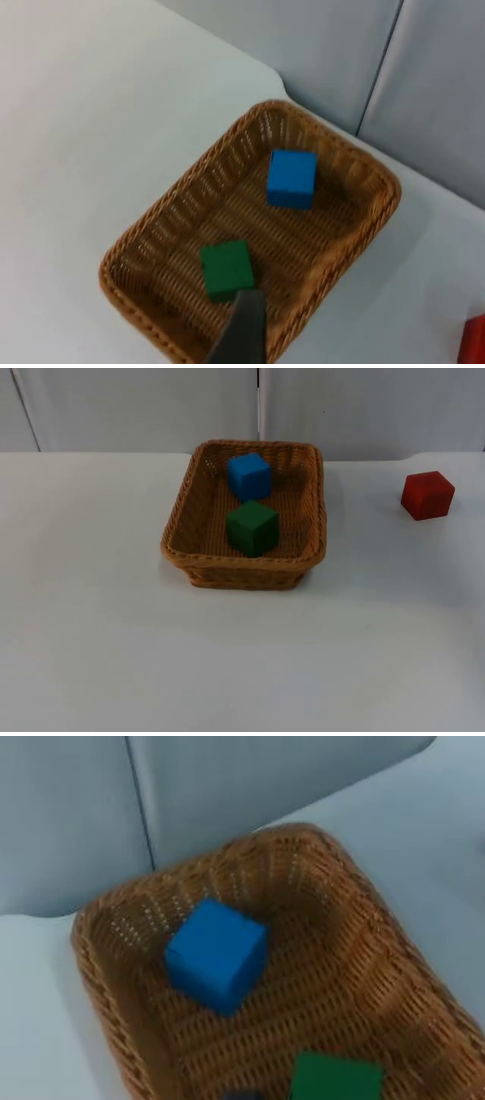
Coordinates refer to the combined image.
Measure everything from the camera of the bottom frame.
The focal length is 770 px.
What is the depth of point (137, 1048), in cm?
46.6
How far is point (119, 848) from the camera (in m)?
0.610
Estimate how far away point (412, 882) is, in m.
0.584
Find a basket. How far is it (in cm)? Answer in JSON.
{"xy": [107, 1016], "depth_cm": 47.5}
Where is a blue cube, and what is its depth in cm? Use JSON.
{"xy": [216, 955], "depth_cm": 49.3}
